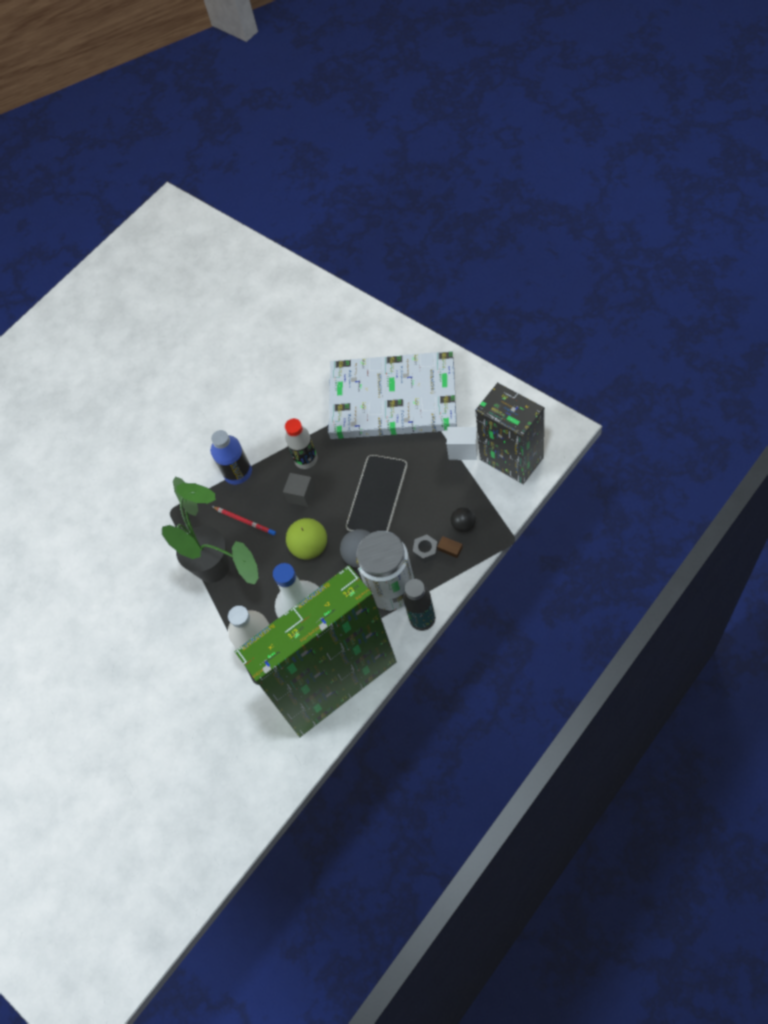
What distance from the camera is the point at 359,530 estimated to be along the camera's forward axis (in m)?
1.724

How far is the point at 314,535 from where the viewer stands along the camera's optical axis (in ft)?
5.663

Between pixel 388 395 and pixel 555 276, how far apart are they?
3.717 feet

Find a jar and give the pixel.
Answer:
(384,568)

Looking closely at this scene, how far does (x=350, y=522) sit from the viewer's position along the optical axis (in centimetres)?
178.7

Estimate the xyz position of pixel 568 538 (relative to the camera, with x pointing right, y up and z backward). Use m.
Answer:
(0.444, -0.064, -2.452)

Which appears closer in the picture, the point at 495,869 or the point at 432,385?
the point at 495,869

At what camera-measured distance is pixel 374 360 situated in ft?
6.307

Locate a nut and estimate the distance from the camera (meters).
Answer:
[421,543], 1.748 meters

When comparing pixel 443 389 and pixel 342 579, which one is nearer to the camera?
pixel 342 579

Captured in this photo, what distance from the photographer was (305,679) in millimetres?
1475

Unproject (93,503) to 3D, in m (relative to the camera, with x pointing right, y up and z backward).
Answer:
(-0.537, 0.016, -1.885)

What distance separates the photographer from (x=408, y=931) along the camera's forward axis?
2.096 m

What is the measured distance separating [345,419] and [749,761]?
3.726ft

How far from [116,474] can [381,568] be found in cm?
61.4

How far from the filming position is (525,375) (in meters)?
2.682

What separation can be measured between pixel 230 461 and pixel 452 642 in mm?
818

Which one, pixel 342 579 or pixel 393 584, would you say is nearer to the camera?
pixel 342 579

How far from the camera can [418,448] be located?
184.8 cm
